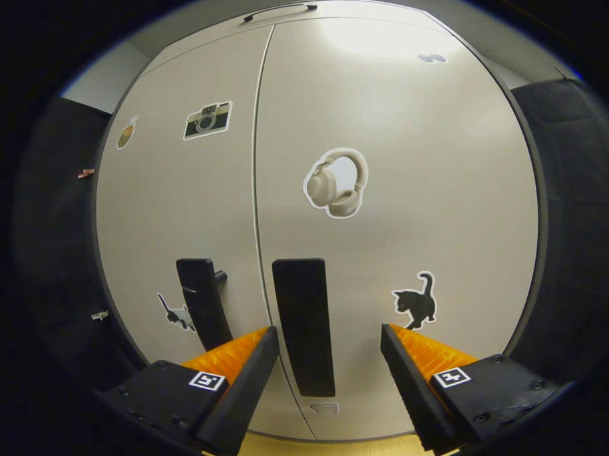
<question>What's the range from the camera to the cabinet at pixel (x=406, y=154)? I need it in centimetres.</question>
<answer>13.7 cm.</answer>
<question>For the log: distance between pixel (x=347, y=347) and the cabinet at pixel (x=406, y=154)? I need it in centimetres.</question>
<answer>18.2 cm.</answer>
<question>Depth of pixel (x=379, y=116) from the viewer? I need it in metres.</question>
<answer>0.138 m.</answer>
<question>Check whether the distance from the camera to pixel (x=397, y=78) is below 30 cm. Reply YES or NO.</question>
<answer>YES.</answer>
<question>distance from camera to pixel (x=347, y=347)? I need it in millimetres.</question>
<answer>151 mm.</answer>
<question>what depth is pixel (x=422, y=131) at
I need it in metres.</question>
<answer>0.134 m.</answer>
